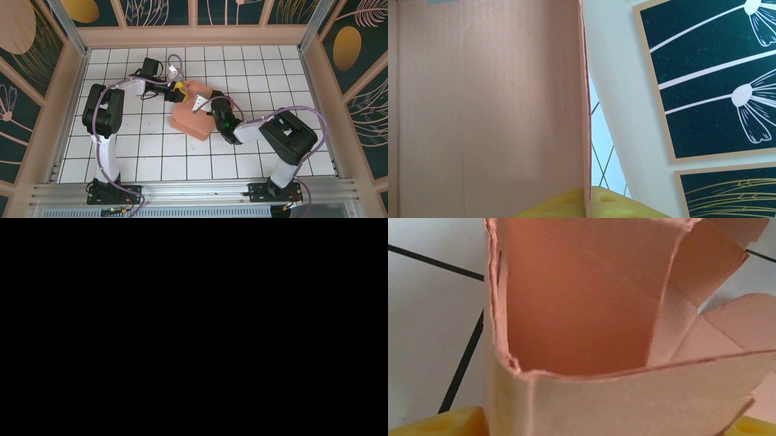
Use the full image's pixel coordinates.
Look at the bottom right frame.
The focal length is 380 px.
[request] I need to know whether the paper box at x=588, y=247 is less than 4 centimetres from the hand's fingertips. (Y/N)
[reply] N
